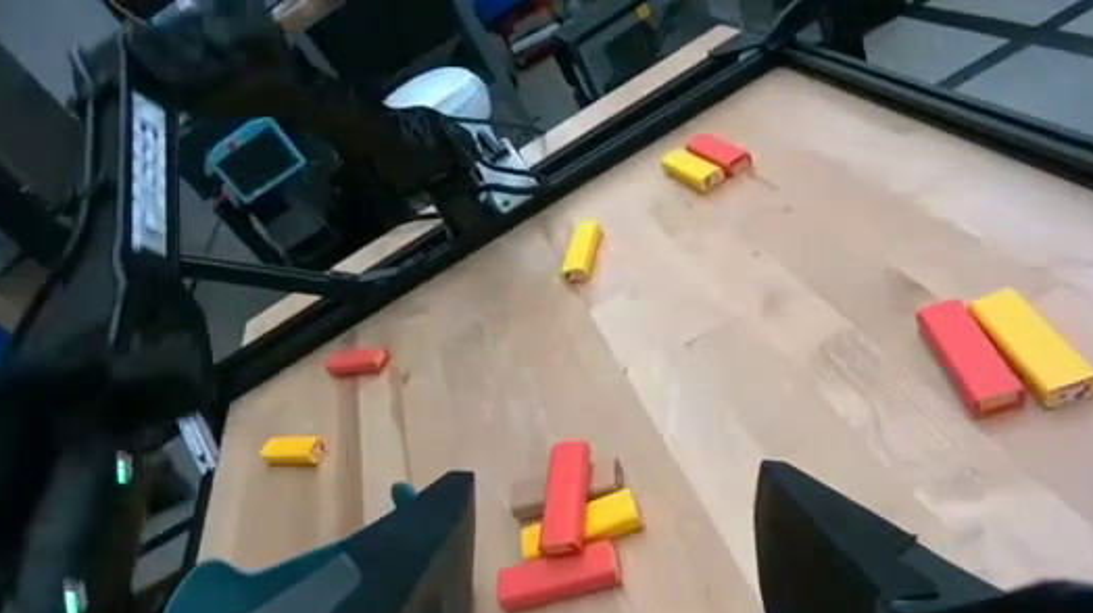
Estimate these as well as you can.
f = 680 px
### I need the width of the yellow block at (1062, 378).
1.1 inches

